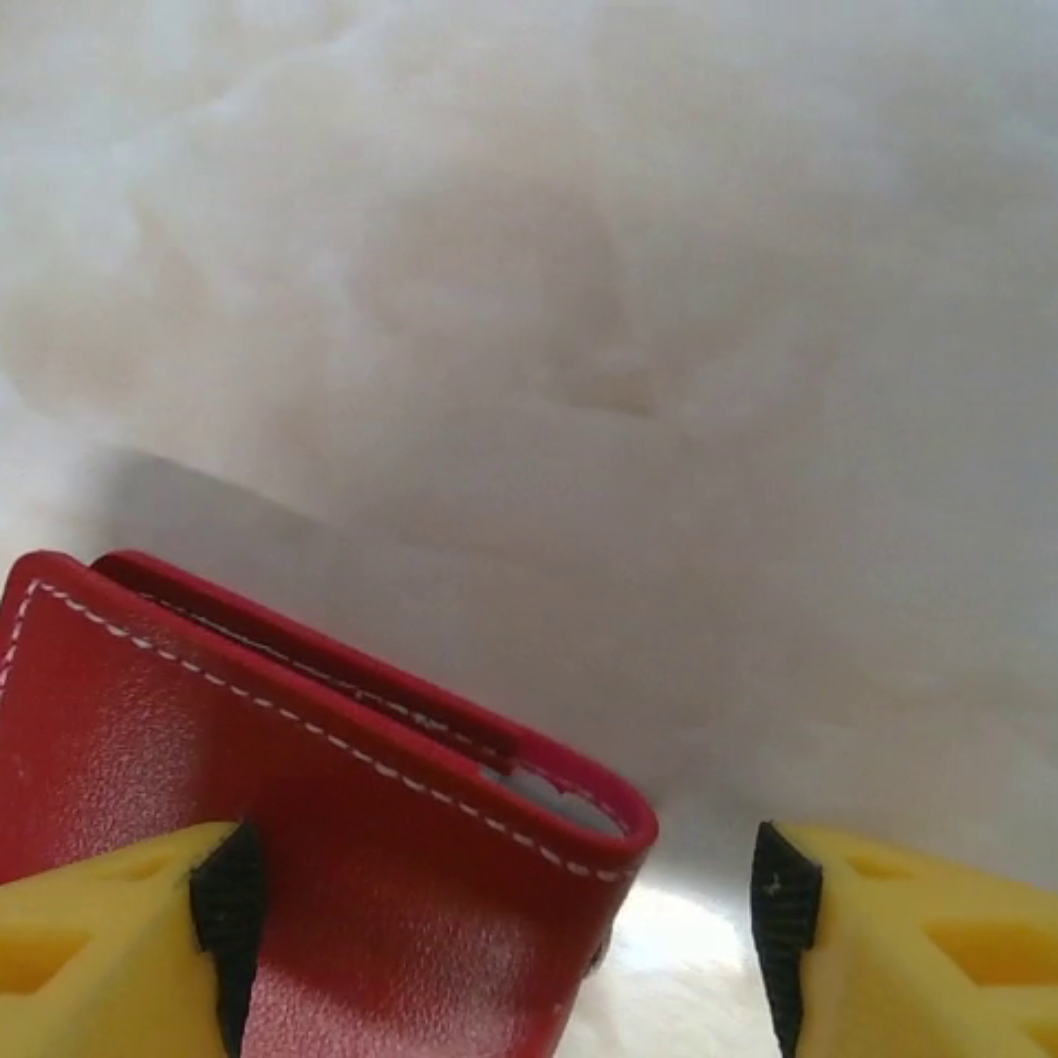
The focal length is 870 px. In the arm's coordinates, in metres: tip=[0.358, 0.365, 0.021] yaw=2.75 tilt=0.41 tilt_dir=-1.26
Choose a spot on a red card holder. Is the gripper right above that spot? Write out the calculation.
Red card holder: at (239, 750)
Going straight down, the gripper lands at: (510, 866)
Error right in the picture ≈ -0.027 m
Error up in the picture ≈ 0.014 m
Picture right, in the arm's axes = (cos(yaw), sin(yaw)) = (cos(2.75), sin(2.75)) = (-0.924, 0.382)
Picture up, in the arm's axes = (-sin(yaw), cos(yaw)) = (-0.382, -0.924)
Move = error right · picture right + error up · picture up = -0.027 · (-0.924, 0.382) + 0.014 · (-0.382, -0.924) = (0.020, -0.023) m
New position = tip + move = (0.358, 0.365) + (0.020, -0.023) = (0.378, 0.342) m
Length of the move = √(0.020² + (-0.023)²) = 0.030 m
Lined up (within 0.02 m)? 0.030 ≥ 0.02, so no
